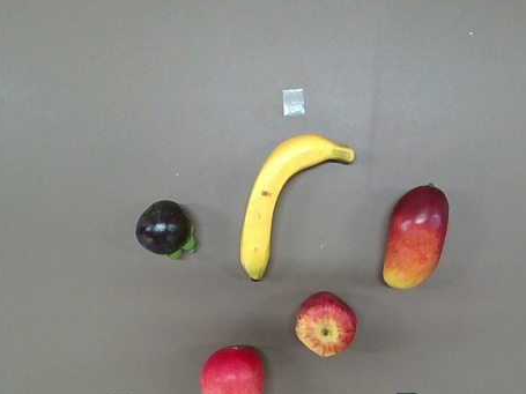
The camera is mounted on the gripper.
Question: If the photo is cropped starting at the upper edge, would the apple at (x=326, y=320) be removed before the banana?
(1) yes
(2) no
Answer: (2)

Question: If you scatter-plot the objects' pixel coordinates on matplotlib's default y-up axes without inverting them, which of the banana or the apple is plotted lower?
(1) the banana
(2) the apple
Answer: (1)

